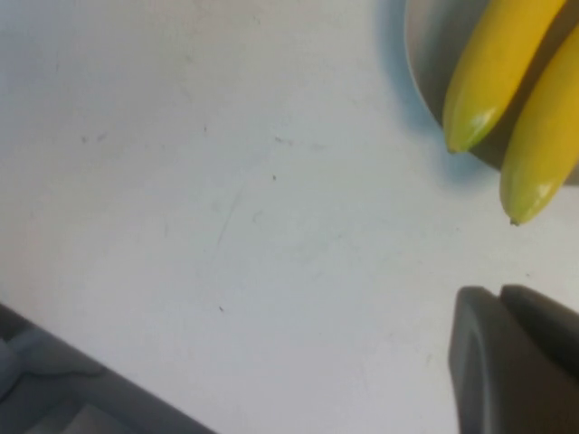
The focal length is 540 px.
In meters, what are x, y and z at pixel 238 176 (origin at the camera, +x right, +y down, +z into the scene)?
(-0.028, -0.030, 0.345)

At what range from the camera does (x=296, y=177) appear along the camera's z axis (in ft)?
1.123

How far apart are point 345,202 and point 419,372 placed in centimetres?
11.5

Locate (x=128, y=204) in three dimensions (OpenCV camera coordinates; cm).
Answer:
(-9.9, -1.2, 35.1)

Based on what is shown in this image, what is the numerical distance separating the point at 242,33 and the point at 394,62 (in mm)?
95

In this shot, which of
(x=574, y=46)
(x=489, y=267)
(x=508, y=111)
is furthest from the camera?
(x=489, y=267)

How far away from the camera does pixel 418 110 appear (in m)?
0.334

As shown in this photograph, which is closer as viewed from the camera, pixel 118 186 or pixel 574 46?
pixel 574 46

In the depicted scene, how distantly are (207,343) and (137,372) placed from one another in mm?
49

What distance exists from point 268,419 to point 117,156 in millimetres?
193

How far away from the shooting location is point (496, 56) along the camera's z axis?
27.5 cm

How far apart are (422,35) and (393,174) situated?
8.3 cm

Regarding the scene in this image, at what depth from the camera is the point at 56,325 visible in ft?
1.170

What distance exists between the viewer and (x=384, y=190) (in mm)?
338

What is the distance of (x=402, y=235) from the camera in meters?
0.338

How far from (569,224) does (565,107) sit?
0.093 m

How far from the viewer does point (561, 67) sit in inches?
10.65

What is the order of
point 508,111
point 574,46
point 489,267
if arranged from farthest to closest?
1. point 489,267
2. point 508,111
3. point 574,46

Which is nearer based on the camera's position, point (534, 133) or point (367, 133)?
point (534, 133)

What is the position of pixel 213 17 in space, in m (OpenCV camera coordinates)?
(-0.043, -0.128, 0.341)

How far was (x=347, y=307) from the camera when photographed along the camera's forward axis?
34.2cm

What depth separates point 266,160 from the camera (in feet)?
1.127
